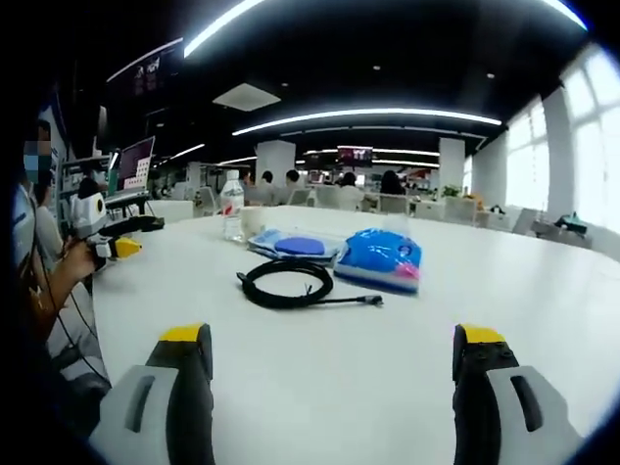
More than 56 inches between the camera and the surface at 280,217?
No.

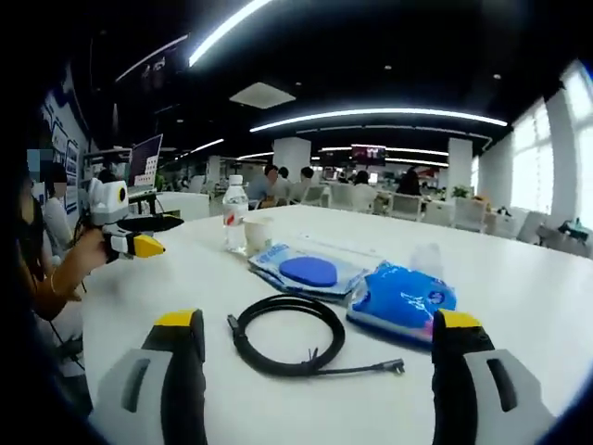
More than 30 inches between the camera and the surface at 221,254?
No.

